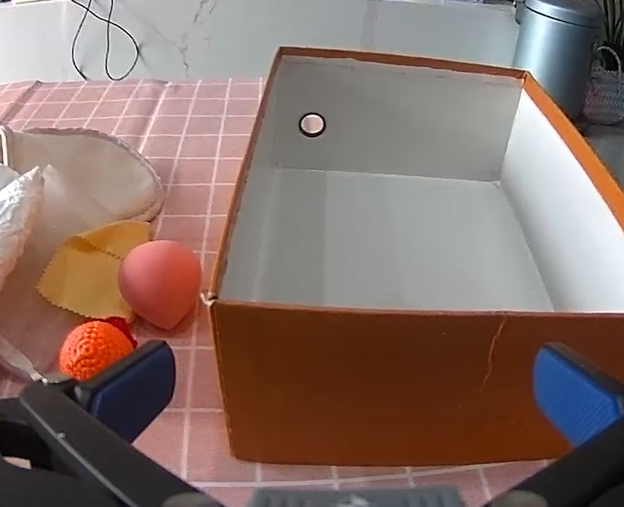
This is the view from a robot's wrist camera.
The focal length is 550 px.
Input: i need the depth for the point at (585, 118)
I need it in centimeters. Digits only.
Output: 176.5
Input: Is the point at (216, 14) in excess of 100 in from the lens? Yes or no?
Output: No
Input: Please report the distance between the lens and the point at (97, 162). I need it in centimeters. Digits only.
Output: 46.2
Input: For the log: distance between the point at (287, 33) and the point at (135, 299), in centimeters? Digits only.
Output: 146.5
